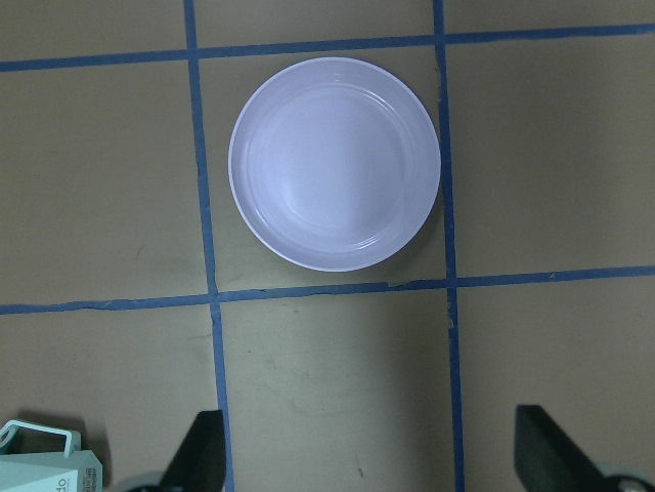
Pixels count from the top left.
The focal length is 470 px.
(1) Is it the case that pixel (561, 415) lies farther from the camera than pixel (217, 427)?
Solution: yes
(2) Depth estimate for pixel (2, 177), please.
Solution: ~47.4 centimeters
(3) Now find how far pixel (2, 177) is from pixel (43, 452).
Solution: ~28.7 centimeters
(4) Say the depth of pixel (73, 106).
Solution: ~46.9 centimeters
(5) What's the straight distance from pixel (217, 427) over to pixel (73, 106)?
Solution: ~44.2 centimeters
(6) What is the distance between pixel (561, 415) and pixel (579, 54), measured point to point?
Solution: ~36.7 centimeters
